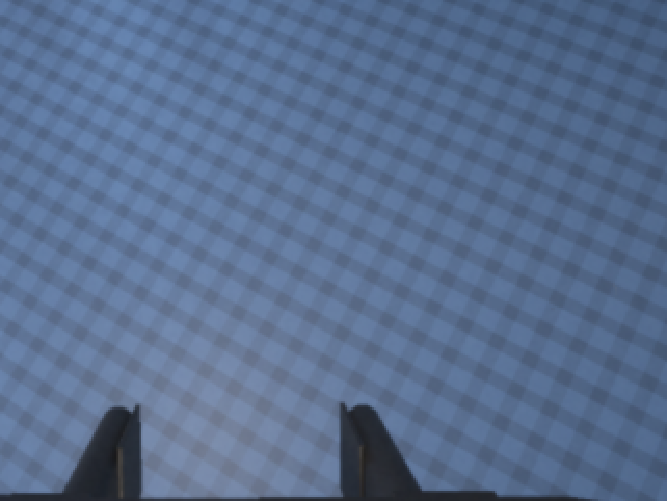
(1) depth of the point at <611, 262>
Measure in centimetres. Use a full sentence.
Solution: Seen from the camera, the point at <611, 262> lies at a depth of 28.2 cm.
(2) Compute the depth of the point at <454, 312> in camera coordinates. Measure in centimetres. Use a full sentence.
Solution: Looking through the camera, the point at <454, 312> is about 27.1 cm away.
(3) Please verify whether the lens is less than 60 cm from the point at <107, 331>. Return a boolean.
Solution: True
(4) So how far away from us is the point at <441, 485> in this picture, in centimetres? Use a full sentence.
Solution: Measured from the camera, the point at <441, 485> is 25.5 cm away.
(5) What's the depth to the point at <441, 464>, in centimetres? Use a full sentence.
Solution: From where the picture was taken, the point at <441, 464> is about 25.7 cm away.
(6) Depth reading at the point at <645, 117>, in centimetres? Use a full sentence.
Solution: From the viewpoint of this photo, the point at <645, 117> is 29.9 cm away.
